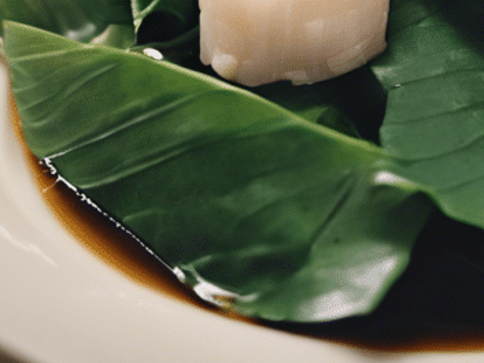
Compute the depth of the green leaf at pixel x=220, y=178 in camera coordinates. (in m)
0.235 m
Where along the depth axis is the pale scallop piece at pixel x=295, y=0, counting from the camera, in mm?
248 mm
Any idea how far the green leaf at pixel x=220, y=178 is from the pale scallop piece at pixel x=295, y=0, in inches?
1.3 in
